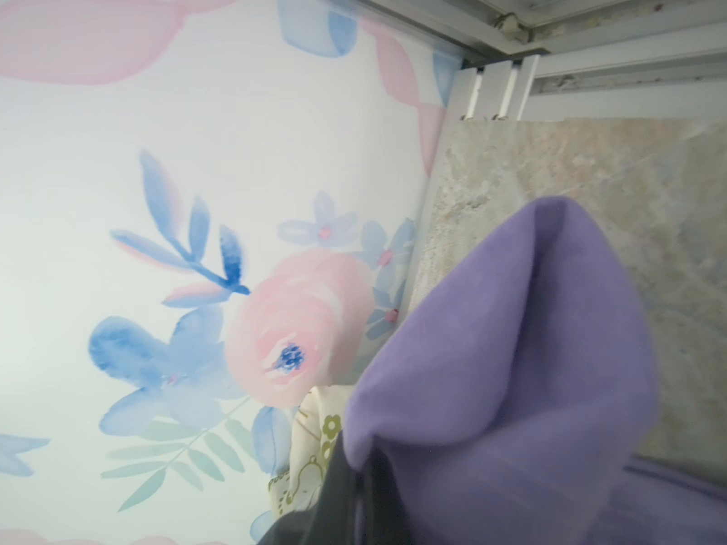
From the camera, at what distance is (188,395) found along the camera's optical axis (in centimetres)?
24.0

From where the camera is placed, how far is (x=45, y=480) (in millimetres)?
217

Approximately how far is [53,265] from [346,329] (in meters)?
0.203

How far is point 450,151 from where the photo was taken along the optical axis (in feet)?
0.685

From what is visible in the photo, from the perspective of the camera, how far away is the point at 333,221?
0.238 m

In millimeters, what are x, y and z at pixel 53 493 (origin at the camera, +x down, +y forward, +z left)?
(155, 223, 231)

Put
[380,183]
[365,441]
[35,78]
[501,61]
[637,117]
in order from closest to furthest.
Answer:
[365,441], [637,117], [35,78], [501,61], [380,183]

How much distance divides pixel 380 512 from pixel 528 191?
15.2 cm

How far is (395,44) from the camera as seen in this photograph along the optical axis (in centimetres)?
21.1

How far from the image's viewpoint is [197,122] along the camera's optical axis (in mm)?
179

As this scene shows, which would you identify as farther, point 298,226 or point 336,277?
point 336,277

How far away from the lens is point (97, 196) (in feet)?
0.564

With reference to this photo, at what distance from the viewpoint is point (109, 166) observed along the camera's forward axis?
0.169 meters

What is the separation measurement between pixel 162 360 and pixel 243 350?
0.055 metres

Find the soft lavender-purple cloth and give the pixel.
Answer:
[511,353]

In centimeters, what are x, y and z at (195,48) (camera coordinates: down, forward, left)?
(-11.6, 16.7, 9.3)

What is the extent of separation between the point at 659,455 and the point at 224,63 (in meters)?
0.264

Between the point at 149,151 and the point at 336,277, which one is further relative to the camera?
the point at 336,277
